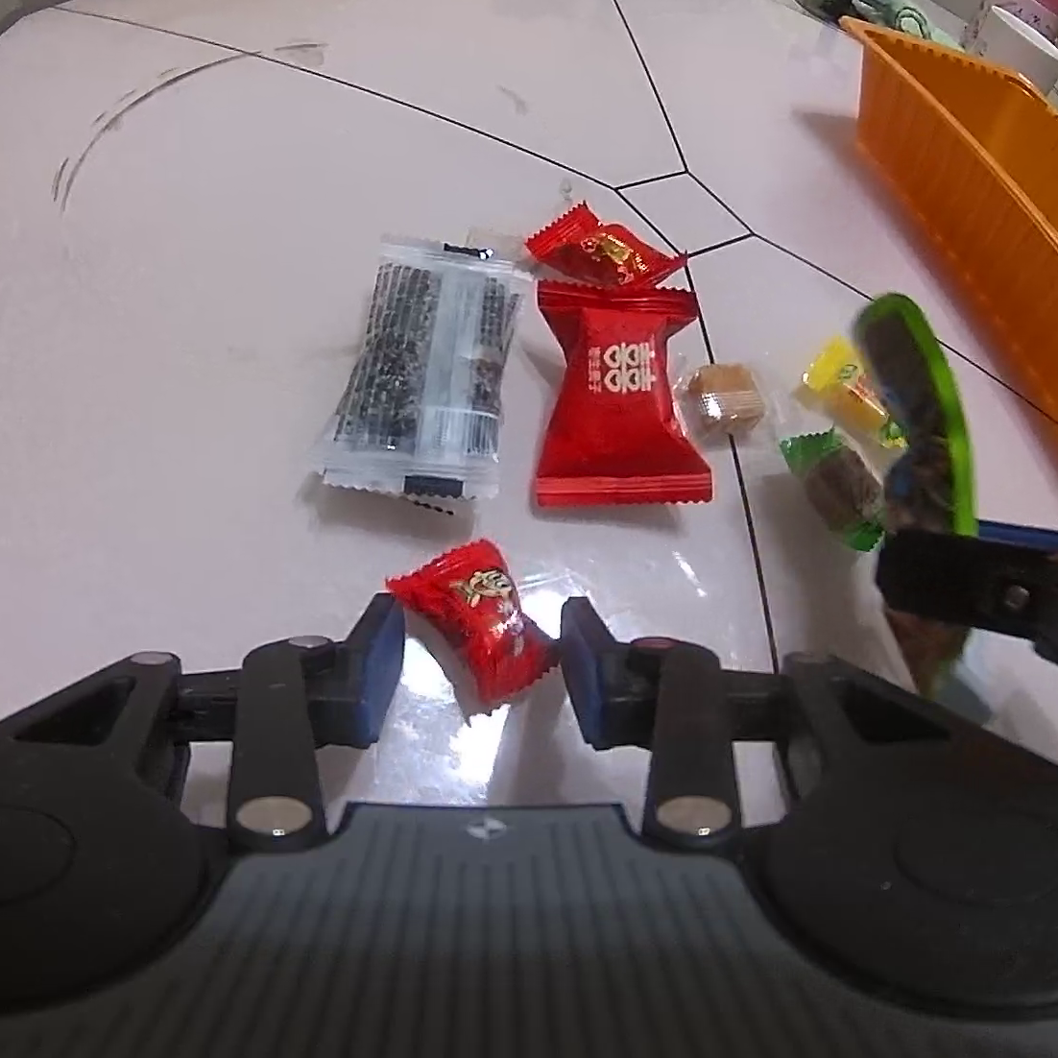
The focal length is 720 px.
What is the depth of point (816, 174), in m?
0.326
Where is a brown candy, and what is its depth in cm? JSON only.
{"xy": [724, 399], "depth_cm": 21.4}
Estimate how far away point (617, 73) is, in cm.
35.0
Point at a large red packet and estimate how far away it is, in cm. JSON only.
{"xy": [619, 396], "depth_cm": 19.2}
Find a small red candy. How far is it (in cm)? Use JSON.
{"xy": [479, 626], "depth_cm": 15.4}
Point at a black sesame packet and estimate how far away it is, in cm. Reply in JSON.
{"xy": [422, 376], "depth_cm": 18.9}
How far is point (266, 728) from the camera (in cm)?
7.6
